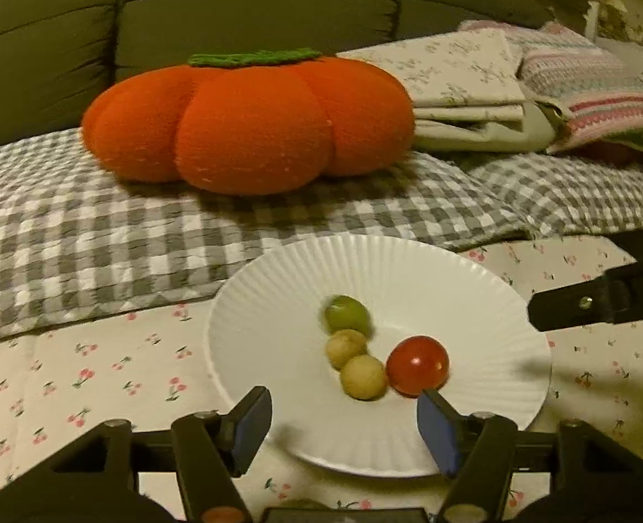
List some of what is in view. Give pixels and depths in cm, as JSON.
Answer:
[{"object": "striped pillow", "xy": [587, 88], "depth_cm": 53.0}, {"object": "green fruit", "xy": [347, 313], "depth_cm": 26.5}, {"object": "grey checked blanket", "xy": [73, 238], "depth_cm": 29.3}, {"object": "big orange pumpkin cushion", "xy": [250, 121], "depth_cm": 29.7}, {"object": "red tomato", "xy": [417, 366], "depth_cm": 22.3}, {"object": "white ribbed plate", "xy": [405, 271], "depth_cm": 31.1}]

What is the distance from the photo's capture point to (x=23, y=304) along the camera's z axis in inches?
10.27

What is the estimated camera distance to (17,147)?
0.547 metres

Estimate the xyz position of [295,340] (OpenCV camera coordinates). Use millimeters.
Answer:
(-17, 50, 260)

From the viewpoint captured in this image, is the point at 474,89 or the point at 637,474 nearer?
the point at 637,474

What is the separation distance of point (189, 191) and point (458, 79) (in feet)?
1.401

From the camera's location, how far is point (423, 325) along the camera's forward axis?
0.284 meters

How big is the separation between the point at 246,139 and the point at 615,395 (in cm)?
33.1

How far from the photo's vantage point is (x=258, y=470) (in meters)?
0.192

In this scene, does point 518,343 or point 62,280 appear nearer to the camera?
point 518,343

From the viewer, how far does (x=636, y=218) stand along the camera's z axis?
0.477 m

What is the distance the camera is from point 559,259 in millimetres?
370

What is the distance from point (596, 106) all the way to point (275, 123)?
1.760 feet

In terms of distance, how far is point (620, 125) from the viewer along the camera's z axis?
50.5 centimetres

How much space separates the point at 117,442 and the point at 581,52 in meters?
0.840

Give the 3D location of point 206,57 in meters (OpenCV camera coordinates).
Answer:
(-0.119, -0.211, 0.376)

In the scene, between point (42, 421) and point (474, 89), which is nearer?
point (42, 421)

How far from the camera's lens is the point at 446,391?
229mm
